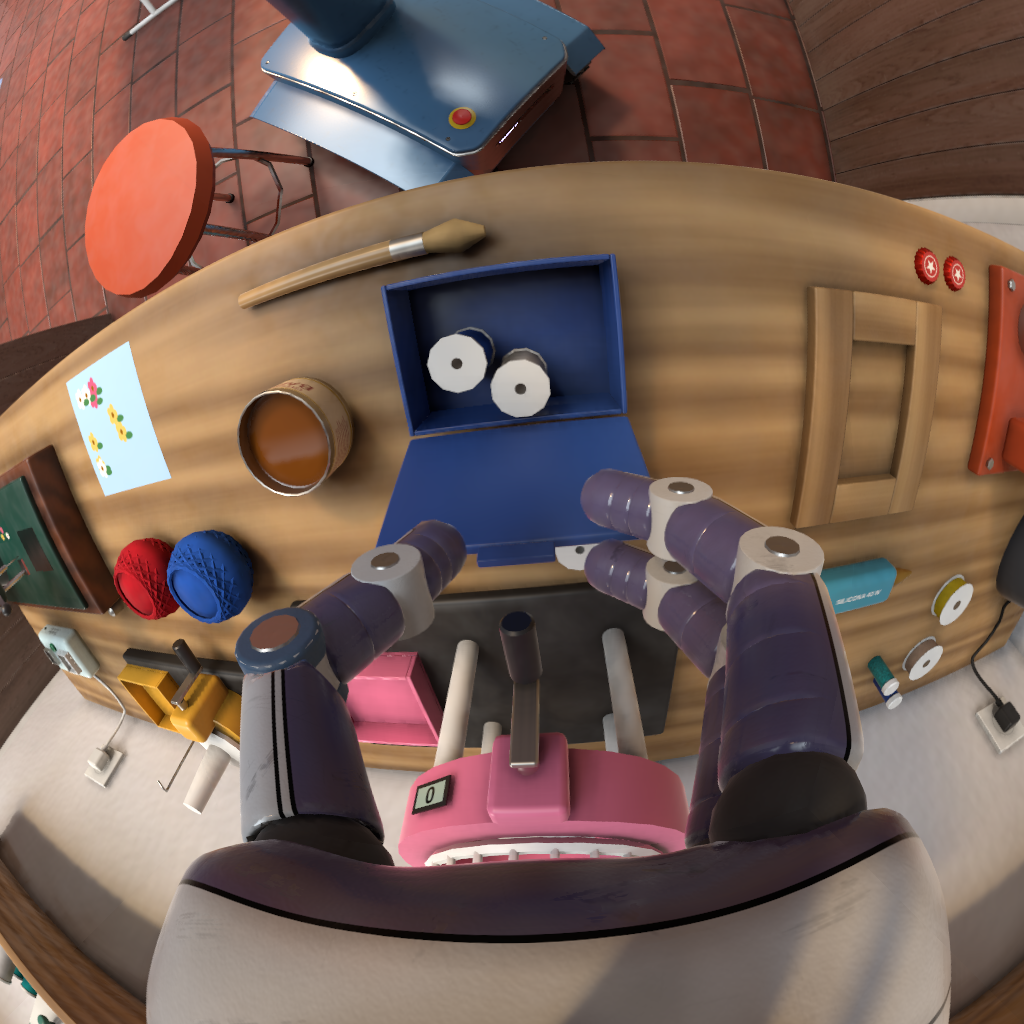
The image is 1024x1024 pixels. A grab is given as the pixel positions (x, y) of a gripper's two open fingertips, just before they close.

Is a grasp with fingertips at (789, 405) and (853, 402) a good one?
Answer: Yes

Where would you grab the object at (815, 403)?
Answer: [[791, 413], [850, 411]]

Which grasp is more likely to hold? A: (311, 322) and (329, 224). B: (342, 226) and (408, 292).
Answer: A

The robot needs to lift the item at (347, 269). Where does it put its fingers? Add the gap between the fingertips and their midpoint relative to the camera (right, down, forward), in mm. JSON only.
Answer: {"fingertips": [[346, 238], [355, 291]], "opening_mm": 35, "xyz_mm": [-99, -152, 226]}

